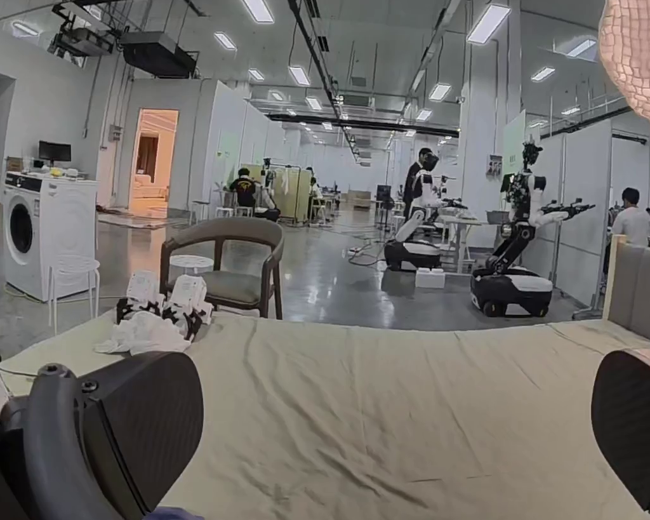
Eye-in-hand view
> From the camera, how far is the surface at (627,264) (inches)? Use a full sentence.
The distance from the camera to the surface at (627,264) is 44 inches.
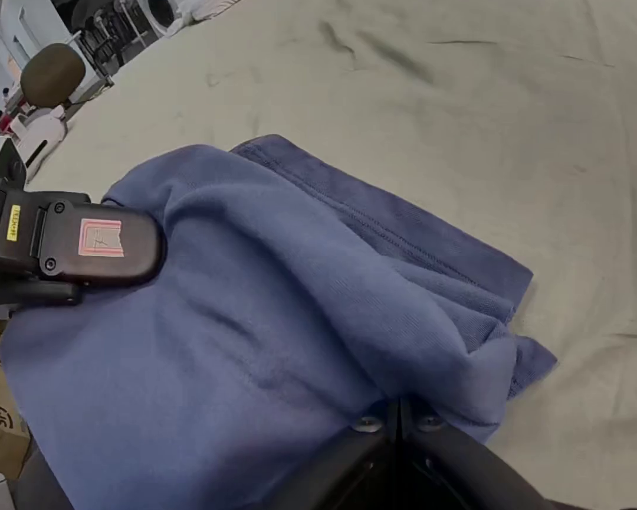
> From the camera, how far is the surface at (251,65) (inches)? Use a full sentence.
The distance from the camera to the surface at (251,65) is 13 inches.
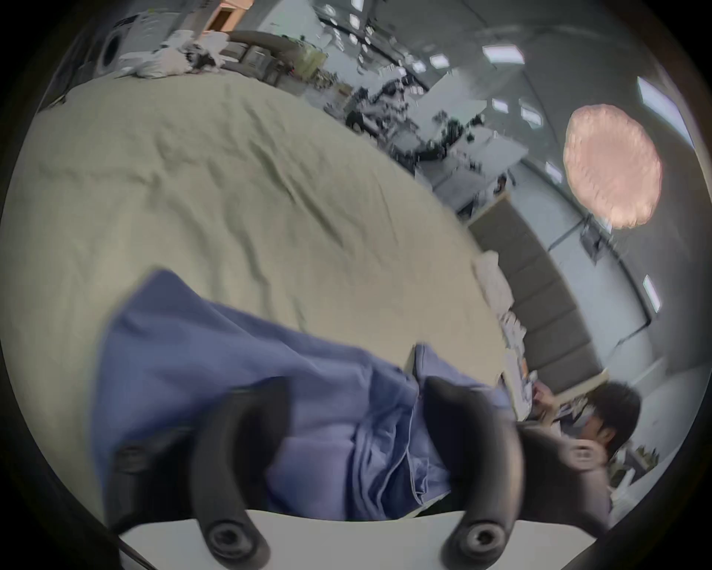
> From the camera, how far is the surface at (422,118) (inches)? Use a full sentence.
The distance from the camera to the surface at (422,118) is 166 inches.
